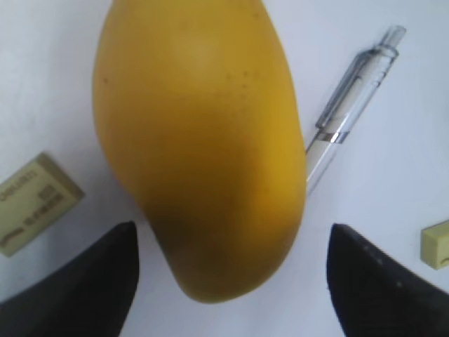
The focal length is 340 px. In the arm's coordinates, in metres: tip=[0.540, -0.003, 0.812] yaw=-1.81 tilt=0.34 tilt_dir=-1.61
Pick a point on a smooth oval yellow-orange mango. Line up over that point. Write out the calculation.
Smooth oval yellow-orange mango: at (198, 129)
Going straight down, the gripper lands at: (231, 246)
Error right in the image ≈ -0.014 m
Error up in the image ≈ 0.046 m
Image right, in the arm's axes = (cos(yaw), sin(yaw)) = (cos(-1.81), sin(-1.81)) = (-0.237, -0.972)
Image up, in the arm's axes = (-sin(yaw), cos(yaw)) = (0.972, -0.237)
Move = error right · image right + error up · image up = -0.014 · (-0.237, -0.972) + 0.046 · (0.972, -0.237) = (0.048, 0.003) m
Target = tip + move = (0.540, -0.003) + (0.048, 0.003) = (0.588, 0.000) m
Distance to move = √(0.048² + 0.003²) = 0.048 m
Lined up before the move (within 0.02 m)? 0.048 ≥ 0.02, so no
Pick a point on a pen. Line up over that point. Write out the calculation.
Pen: at (367, 71)
Going straight down, the gripper lands at: (231, 246)
Error right in the image ≈ 0.071 m
Error up in the image ≈ 0.056 m
Image right, in the arm's axes = (cos(yaw), sin(yaw)) = (cos(-1.81), sin(-1.81)) = (-0.237, -0.972)
Image up, in the arm's axes = (-sin(yaw), cos(yaw)) = (0.972, -0.237)
Move = error right · image right + error up · image up = 0.071 · (-0.237, -0.972) + 0.056 · (0.972, -0.237) = (0.038, -0.082) m
Target = tip + move = (0.540, -0.003) + (0.038, -0.082) = (0.578, -0.085) m
Distance to move = √(0.038² + (-0.082)²) = 0.090 m
Lined up before the move (within 0.02 m)? 0.090 ≥ 0.02, so no
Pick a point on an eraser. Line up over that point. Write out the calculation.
Eraser: at (39, 193)
Going straight down, the gripper lands at: (231, 246)
Error right in the image ≈ -0.061 m
Error up in the image ≈ 0.018 m
Image right, in the arm's axes = (cos(yaw), sin(yaw)) = (cos(-1.81), sin(-1.81)) = (-0.237, -0.972)
Image up, in the arm's axes = (-sin(yaw), cos(yaw)) = (0.972, -0.237)
Move = error right · image right + error up · image up = -0.061 · (-0.237, -0.972) + 0.018 · (0.972, -0.237) = (0.032, 0.055) m
Target = tip + move = (0.540, -0.003) + (0.032, 0.055) = (0.572, 0.052) m
Distance to move = √(0.032² + 0.055²) = 0.064 m
Lined up before the move (within 0.02 m)? 0.064 ≥ 0.02, so no
